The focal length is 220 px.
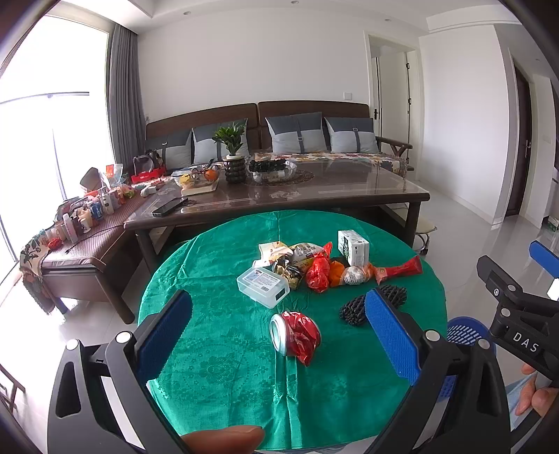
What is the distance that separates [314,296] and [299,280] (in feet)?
0.144

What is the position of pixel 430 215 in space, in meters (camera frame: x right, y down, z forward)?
(1.423, -0.180, 1.651)

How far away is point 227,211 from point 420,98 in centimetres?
311.8

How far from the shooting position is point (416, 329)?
2.71 inches

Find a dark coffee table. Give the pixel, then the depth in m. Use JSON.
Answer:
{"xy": [280, 198], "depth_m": 0.779}

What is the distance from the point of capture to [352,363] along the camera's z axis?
10.34 inches

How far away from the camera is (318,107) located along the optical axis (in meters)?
2.013

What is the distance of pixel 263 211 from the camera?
74.2 cm

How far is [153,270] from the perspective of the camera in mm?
856

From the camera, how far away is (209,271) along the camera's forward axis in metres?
0.480

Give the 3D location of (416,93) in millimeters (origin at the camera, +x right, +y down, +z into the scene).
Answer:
(1945, -2010, 2080)

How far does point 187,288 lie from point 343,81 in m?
2.611

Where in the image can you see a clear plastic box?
(263, 286)

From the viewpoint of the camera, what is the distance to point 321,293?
1.311 feet

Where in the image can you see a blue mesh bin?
[465, 330]

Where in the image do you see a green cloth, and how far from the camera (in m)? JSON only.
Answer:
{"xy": [227, 349], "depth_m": 0.300}

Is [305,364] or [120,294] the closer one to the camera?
[305,364]

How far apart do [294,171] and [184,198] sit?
50.3cm

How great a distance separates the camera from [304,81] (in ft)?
6.354

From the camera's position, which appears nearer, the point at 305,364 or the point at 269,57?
the point at 305,364

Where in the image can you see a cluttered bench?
[77, 226]

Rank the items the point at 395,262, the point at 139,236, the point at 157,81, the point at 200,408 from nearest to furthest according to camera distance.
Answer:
the point at 200,408 → the point at 395,262 → the point at 139,236 → the point at 157,81

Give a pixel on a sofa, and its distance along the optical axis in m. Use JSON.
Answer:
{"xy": [259, 136], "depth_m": 2.089}
